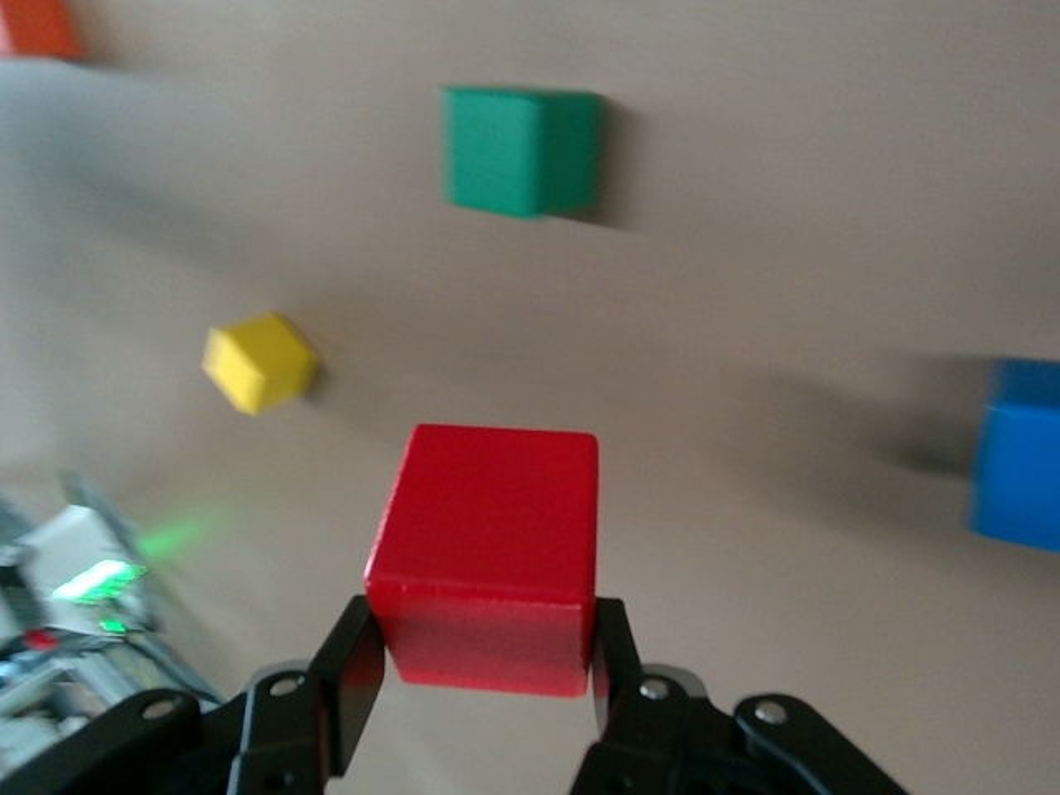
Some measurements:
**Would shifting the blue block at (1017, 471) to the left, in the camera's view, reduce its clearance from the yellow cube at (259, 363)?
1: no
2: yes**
2

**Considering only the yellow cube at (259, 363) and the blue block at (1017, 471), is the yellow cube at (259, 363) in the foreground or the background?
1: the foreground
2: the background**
2

